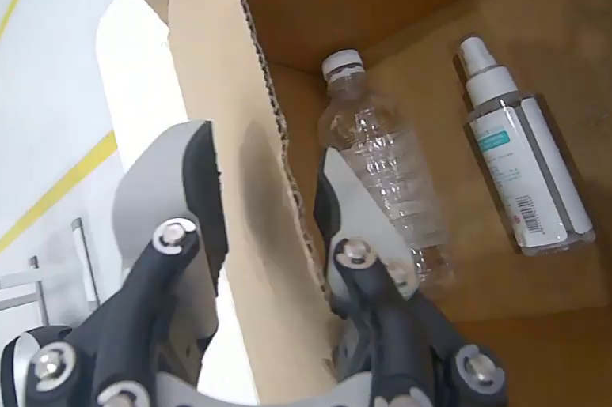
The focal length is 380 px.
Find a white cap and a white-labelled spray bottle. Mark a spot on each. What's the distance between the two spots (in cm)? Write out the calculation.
White cap: pixel (343, 62), depth ≈ 28.1 cm
White-labelled spray bottle: pixel (526, 170), depth ≈ 21.2 cm
Gap across the image ≈ 12.0 cm
Depth gap = 28.1 - 21.2 = 6.9 cm
Total distance = √(gap across the image² + depth gap²) = √(12.0² + 6.9²) = 13.8 cm
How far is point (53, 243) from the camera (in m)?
2.121
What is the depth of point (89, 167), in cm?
184.9
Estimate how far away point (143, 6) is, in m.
0.515
